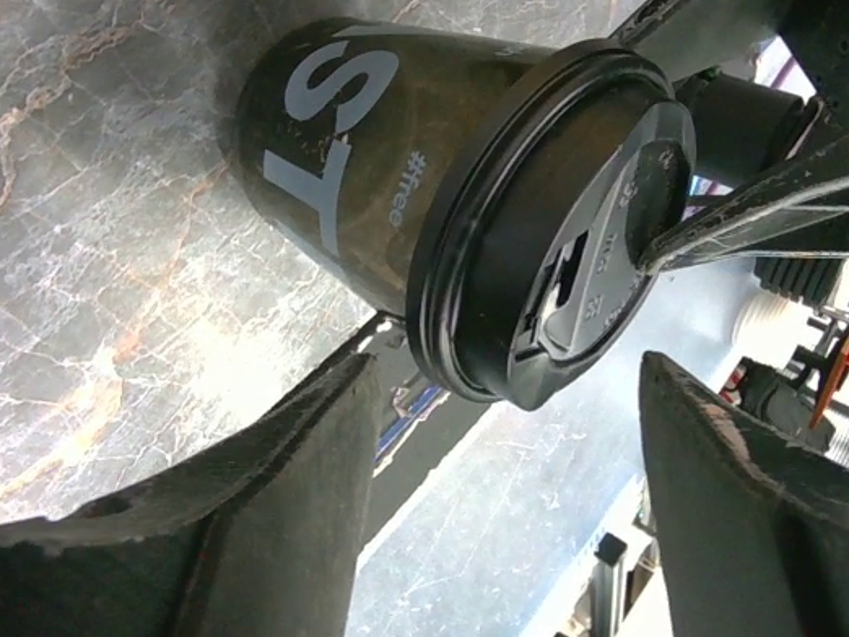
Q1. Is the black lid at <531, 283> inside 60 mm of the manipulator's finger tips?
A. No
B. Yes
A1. B

